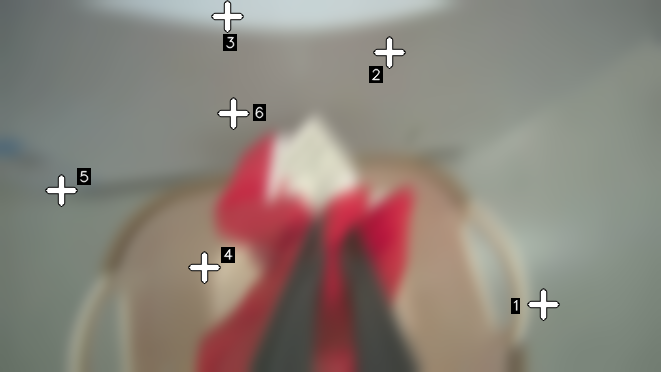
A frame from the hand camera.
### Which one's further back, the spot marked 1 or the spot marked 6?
the spot marked 1

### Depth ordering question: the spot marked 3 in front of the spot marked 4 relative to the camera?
yes

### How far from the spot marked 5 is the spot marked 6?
23.6 centimetres

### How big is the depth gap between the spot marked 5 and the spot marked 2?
9.0 centimetres

